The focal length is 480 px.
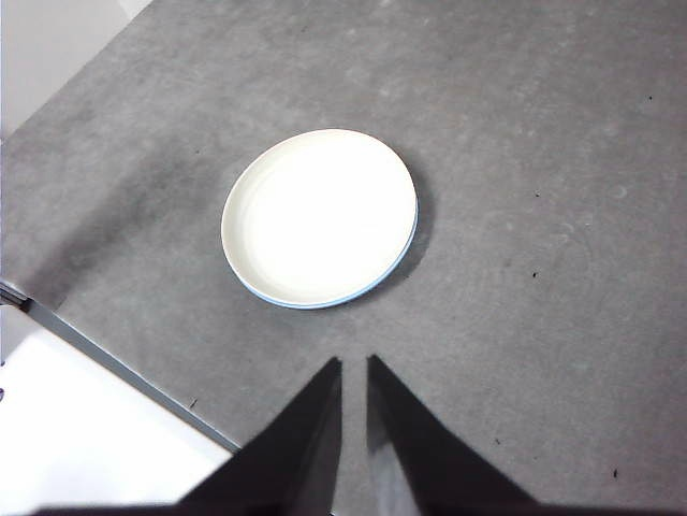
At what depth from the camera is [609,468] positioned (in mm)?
347

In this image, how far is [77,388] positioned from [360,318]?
0.29 m

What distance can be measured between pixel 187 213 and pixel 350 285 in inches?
9.25

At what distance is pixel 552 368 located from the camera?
389 millimetres

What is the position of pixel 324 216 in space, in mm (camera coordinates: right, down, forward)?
(-29, -42, 506)

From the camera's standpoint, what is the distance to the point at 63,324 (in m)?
0.53

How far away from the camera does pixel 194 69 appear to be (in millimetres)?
707

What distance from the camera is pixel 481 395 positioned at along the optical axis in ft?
1.28

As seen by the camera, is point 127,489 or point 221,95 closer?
point 127,489

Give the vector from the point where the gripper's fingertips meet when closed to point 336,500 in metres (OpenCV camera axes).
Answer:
(-0.013, 0.160, 0.254)

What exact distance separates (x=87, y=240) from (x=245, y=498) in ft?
1.96

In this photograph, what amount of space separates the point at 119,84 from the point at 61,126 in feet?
0.34

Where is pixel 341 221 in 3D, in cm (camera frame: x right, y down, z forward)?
(-1.0, -3.5, 49.7)

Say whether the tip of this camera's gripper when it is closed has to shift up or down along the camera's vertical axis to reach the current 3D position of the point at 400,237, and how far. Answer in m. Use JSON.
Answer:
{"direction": "up", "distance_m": 0.048}

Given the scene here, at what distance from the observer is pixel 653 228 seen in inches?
16.91

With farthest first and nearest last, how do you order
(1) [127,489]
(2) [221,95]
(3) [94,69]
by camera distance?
(3) [94,69]
(2) [221,95]
(1) [127,489]

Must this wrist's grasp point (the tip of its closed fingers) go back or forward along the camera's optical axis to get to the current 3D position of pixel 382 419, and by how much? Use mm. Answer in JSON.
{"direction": "back", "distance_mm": 30}

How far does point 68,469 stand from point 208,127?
1.370 ft

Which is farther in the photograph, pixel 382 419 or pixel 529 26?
pixel 529 26

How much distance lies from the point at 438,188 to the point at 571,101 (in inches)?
6.86

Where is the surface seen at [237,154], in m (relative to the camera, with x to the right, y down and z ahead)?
(-0.141, -0.126, 0.599)

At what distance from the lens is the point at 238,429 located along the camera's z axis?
424 millimetres

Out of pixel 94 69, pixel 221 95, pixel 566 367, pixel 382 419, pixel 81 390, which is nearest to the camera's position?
pixel 382 419

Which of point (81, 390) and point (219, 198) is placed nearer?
point (81, 390)

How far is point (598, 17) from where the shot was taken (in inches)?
22.65

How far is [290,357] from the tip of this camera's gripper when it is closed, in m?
0.34

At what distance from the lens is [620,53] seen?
0.54m
